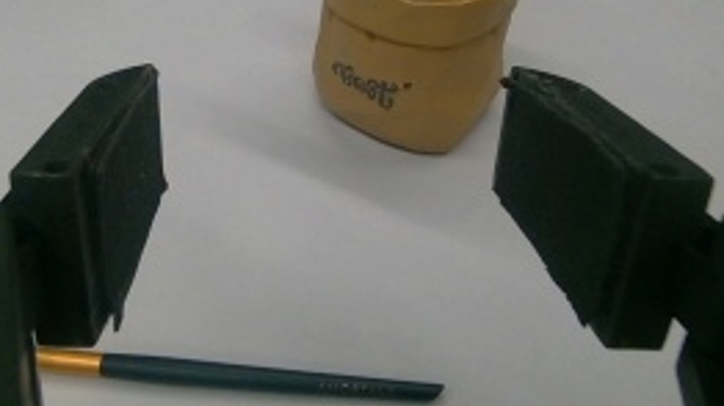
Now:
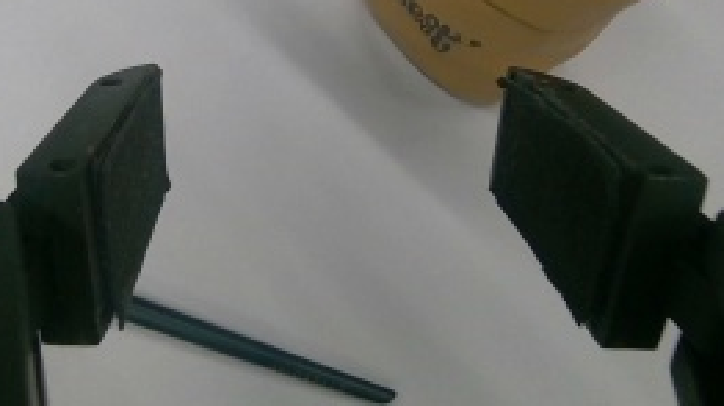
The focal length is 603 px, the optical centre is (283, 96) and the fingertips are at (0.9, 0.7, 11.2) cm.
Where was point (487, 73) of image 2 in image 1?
[430, 112]
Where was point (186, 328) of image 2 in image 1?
[205, 373]
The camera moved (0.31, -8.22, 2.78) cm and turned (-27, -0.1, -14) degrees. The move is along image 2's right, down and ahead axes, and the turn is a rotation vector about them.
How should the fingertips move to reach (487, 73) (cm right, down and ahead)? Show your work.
Match in image 1: (430, 112)
Lens distortion: small
Without the rotation = (430, 112) rotated by (27, 0.1, 14) degrees = (473, -147)
Parallax in y = -147 − 73 = -220 px
Pixels from centre = -147 − 96 = -243 px
Depth = (focal length × move down − pixels from centre × move ahead) / parallax = (603 × (-8.22) − (-243) × 2.78) / (-220) = (-4956.66 − (-675.54)) / (-220) = -4281.12 / (-220) = 19.5 cm
Right of the camera = (x − centre x) × depth / focal length = (487 − 283) × 19.5 / 603 = 6.6 cm
Down from the camera = (y − centre y) × depth / focal length = (73 − 96) × 19.5 / 603 = -0.7 cm
From the fingertips = (right, down, depth) − fingertips = (6.6, -0.7, 19.5) − (0.9, 0.7, 11.2) = (5.7, -1.4, 8.3) cm
If I closed now, would that point be between the fingertips? no
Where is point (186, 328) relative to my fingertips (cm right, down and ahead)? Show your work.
Match in image 1: (205, 373)
Lens distortion: small
Without the rotation = (205, 373) rotated by (27, 0.1, 14) degrees = (187, 50)
Parallax in y = 50 − 328 = -278 px
Pixels from centre = 50 − 96 = -46 px
Depth = (focal length × move down − pixels from centre × move ahead) / parallax = (603 × (-8.22) − (-46) × 2.78) / (-278) = (-4956.66 − (-127.88)) / (-278) = -4828.78 / (-278) = 17.4 cm
Right of the camera = (x − centre x) × depth / focal length = (186 − 283) × 17.4 / 603 = -2.8 cm
Down from the camera = (y − centre y) × depth / focal length = (328 − 96) × 17.4 / 603 = 6.7 cm
From the fingertips = (right, down, depth) − fingertips = (-2.8, 6.7, 17.4) − (0.9, 0.7, 11.2) = (-3.7, 6.0, 6.2) cm
If I closed now, would that point be between the fingertips? no
